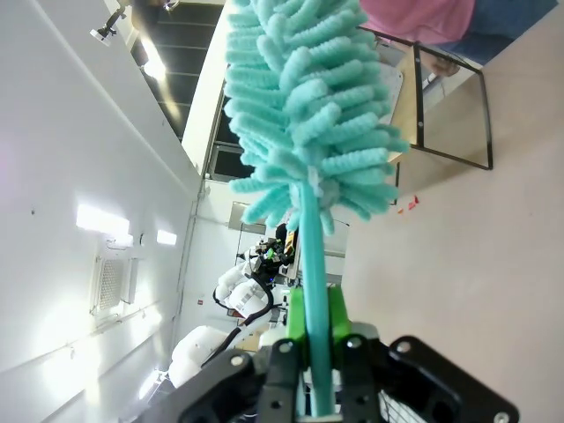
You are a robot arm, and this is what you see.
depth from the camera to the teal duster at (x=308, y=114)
roughly 12.6 cm

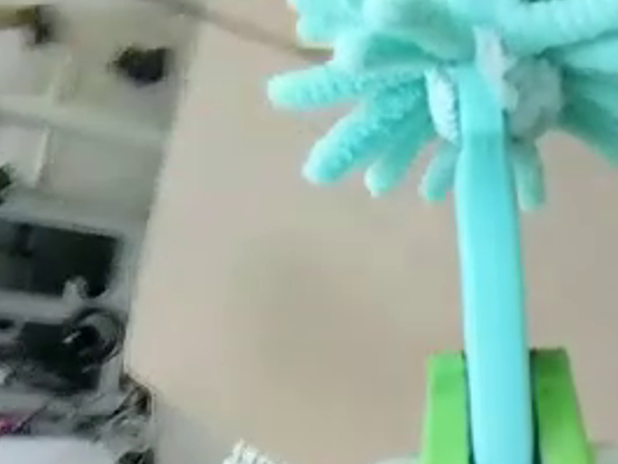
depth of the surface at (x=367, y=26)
roughly 13.1 cm

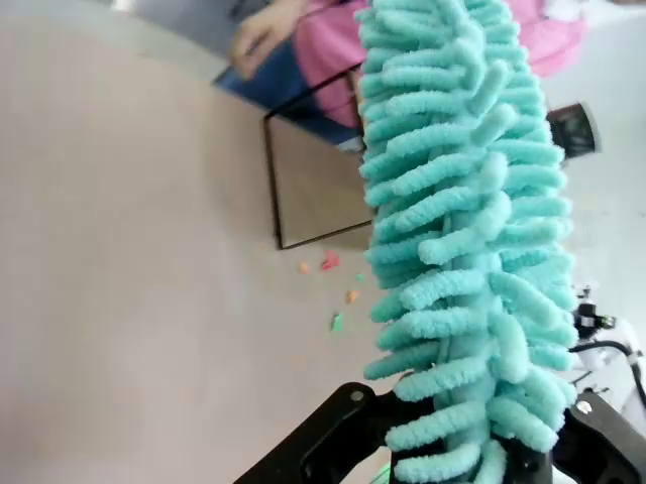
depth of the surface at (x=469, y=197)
roughly 9.1 cm

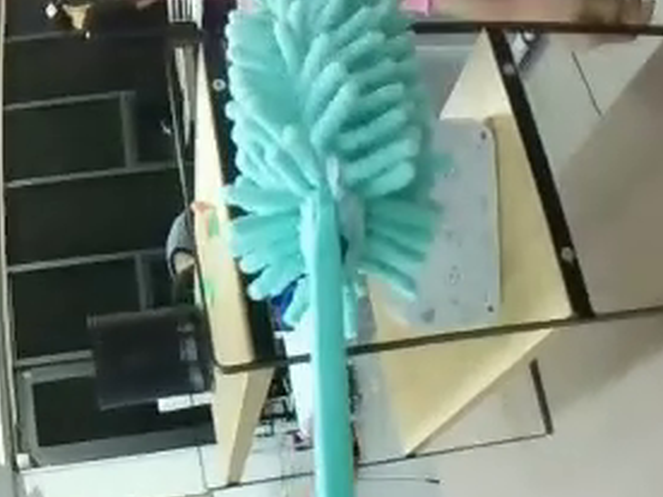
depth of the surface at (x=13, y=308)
roughly 499.6 cm

